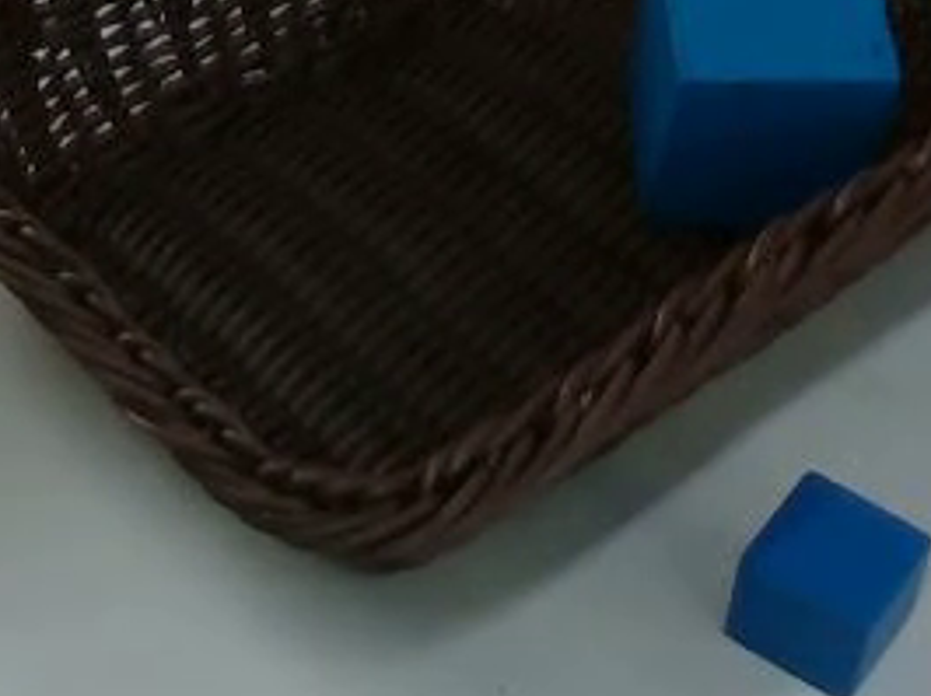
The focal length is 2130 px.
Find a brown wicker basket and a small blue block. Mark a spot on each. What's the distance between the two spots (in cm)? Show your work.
Brown wicker basket: pixel (278, 131), depth ≈ 55.9 cm
Small blue block: pixel (831, 568), depth ≈ 43.7 cm
Gap across the image ≈ 14.8 cm
Depth gap = 55.9 − 43.7 = 12.2 cm
Total distance = √(gap across the image² + depth gap²) = √(14.8² + 12.2²) = 19.2 cm
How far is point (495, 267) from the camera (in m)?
0.52
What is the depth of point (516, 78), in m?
0.57
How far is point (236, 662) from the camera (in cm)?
46.3
